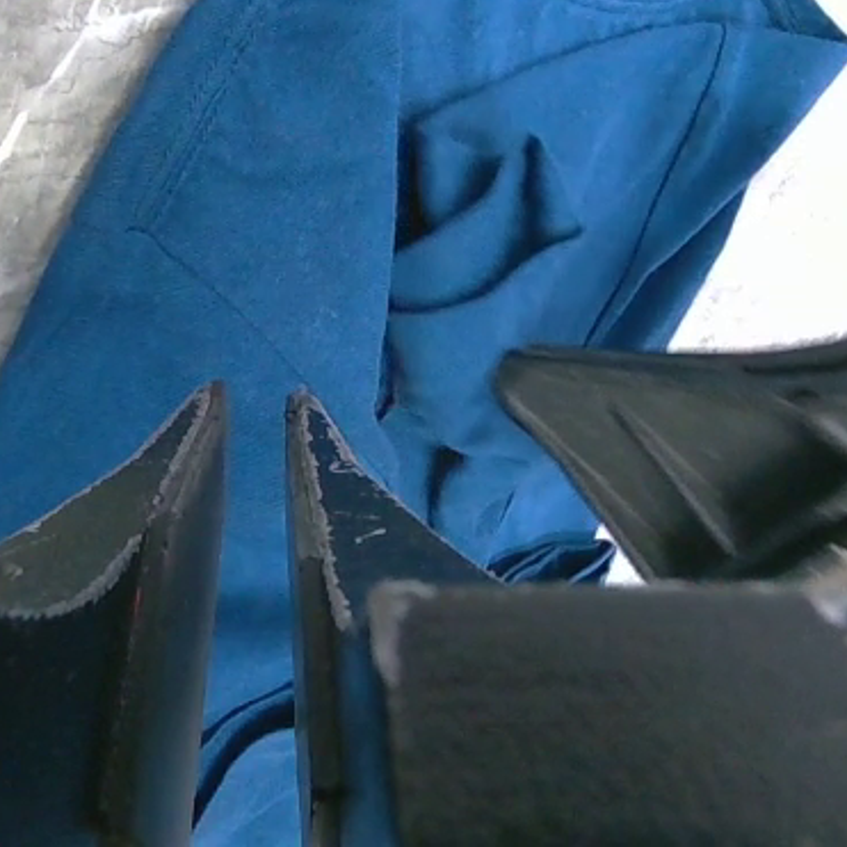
the blue cloth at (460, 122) side-to-side offset from the jaws = 5.1cm to the right.
